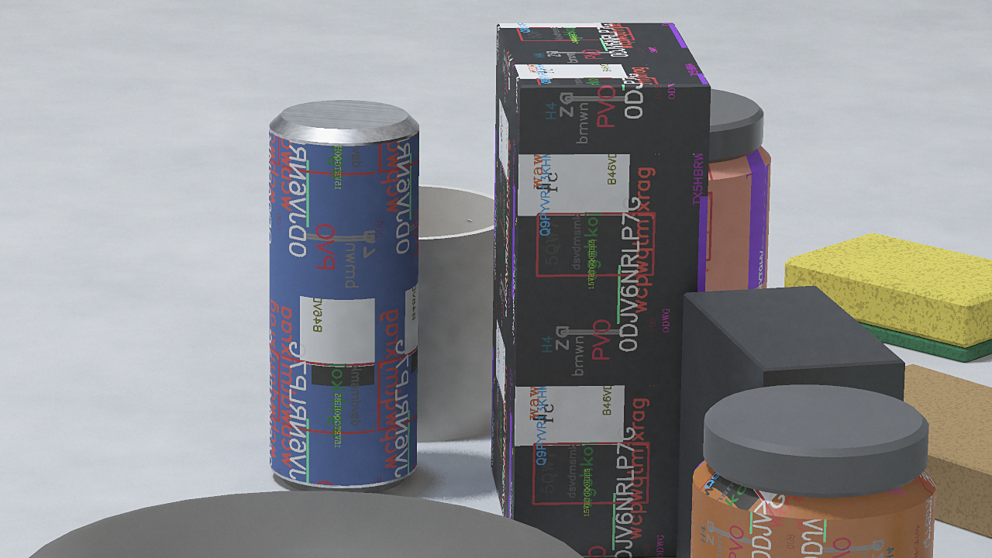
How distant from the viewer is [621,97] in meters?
1.310

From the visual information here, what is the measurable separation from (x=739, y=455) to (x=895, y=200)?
0.694 m

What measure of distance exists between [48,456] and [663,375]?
0.822 ft

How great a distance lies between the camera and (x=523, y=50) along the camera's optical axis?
135.8cm

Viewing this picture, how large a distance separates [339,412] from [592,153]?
0.500 feet

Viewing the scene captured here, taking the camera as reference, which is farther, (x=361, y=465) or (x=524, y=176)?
(x=361, y=465)

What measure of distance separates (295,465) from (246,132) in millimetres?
551

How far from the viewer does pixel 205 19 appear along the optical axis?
7.210ft

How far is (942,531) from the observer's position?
138.6 cm

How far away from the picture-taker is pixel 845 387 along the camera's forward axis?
1.200 m

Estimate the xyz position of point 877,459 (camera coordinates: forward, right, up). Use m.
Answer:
(1.145, 0.110, -0.052)

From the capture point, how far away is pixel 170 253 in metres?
1.725

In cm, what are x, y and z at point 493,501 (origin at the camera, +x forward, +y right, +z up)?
(141.0, -0.1, -7.9)

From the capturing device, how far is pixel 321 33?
2166 millimetres

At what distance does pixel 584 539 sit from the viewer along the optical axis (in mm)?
1351

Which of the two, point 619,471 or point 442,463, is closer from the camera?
point 619,471
